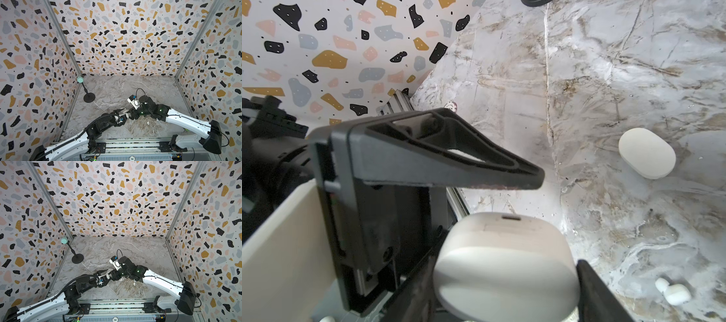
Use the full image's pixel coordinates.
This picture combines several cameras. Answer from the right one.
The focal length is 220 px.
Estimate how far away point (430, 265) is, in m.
0.090
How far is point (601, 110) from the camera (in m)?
0.308
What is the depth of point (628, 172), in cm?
26.9
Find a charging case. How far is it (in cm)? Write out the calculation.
Pixel: (503, 279)
Endpoints: (437, 259), (578, 281)
Size in the image = sqrt((578 - 437)^2 + (281 - 259)^2) = 143 px
True size ≈ 5.5 cm
Depth = focal length * true size / size in the image = 220 * 5.5 / 143 = 8.5 cm
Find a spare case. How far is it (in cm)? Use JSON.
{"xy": [647, 153], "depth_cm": 24.3}
